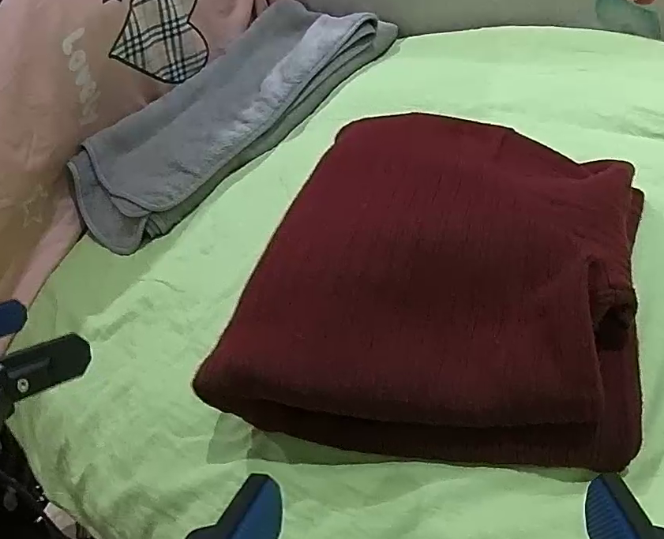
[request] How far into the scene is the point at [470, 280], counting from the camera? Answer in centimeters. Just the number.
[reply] 23
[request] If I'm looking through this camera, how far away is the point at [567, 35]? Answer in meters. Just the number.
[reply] 0.51
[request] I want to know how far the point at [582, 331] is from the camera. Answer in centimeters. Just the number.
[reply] 19
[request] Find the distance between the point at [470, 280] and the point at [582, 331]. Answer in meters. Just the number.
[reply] 0.06
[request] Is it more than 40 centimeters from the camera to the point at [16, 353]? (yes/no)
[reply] no
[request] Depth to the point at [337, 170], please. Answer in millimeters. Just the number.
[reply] 338
